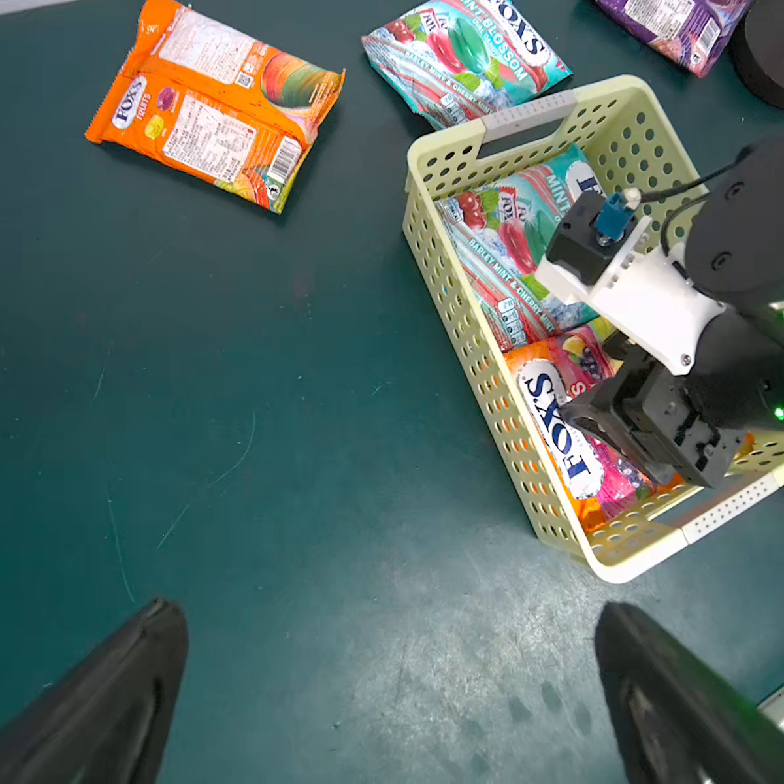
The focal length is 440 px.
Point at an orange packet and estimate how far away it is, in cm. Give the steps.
Pixel: (217, 104)
Opposite edges: (122, 66), (311, 145)
Apparent span = sqrt((311 - 122)^2 + (145 - 66)^2) = 205 px
Actual span ≈ 16.3 cm
Depth = focal length * actual span / apparent span = 440 * 16.3 / 205 = 35.0 cm
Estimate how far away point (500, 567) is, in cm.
32.8
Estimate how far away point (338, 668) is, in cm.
29.8
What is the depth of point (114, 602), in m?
0.28
